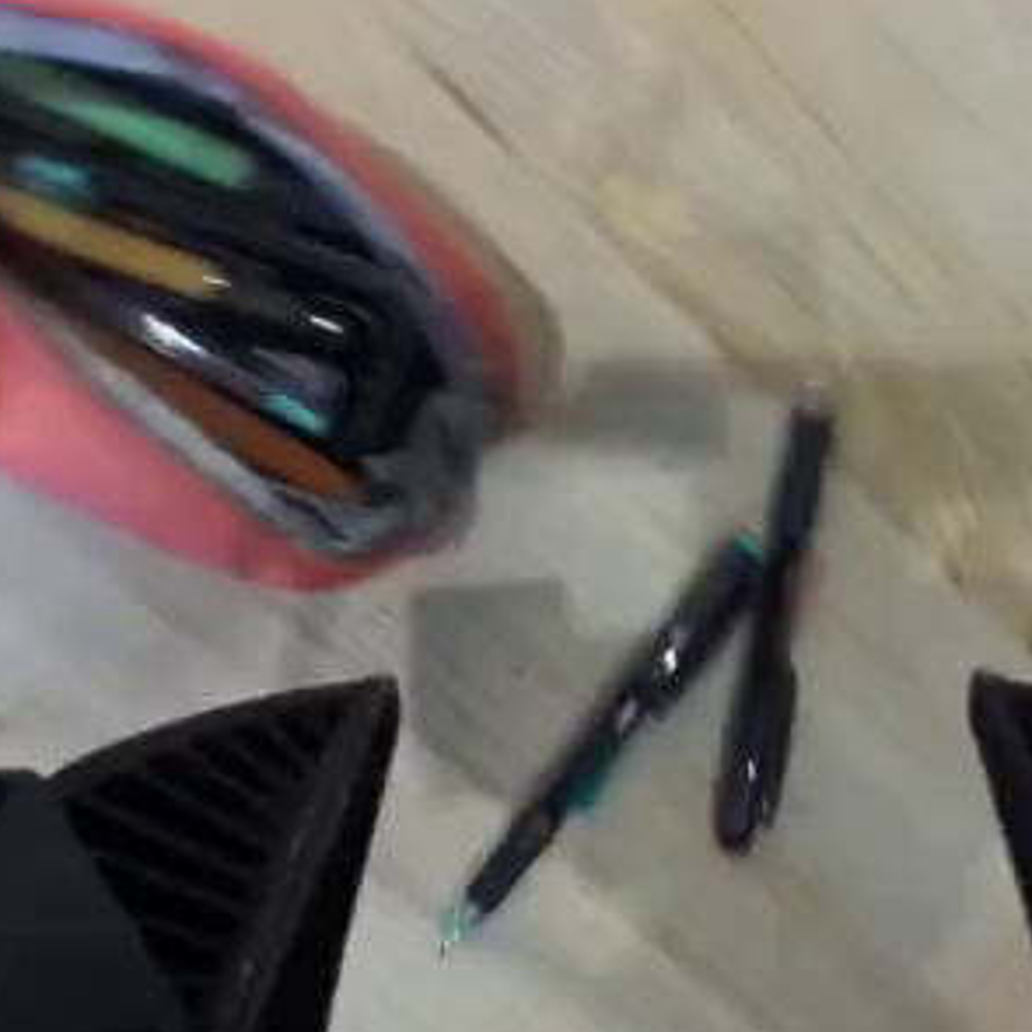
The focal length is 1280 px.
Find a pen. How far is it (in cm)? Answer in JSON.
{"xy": [687, 638], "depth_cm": 35.3}
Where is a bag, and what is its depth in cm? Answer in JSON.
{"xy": [47, 358], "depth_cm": 26.1}
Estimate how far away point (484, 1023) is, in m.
0.376
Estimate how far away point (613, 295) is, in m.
0.344
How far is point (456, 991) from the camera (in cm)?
37.4
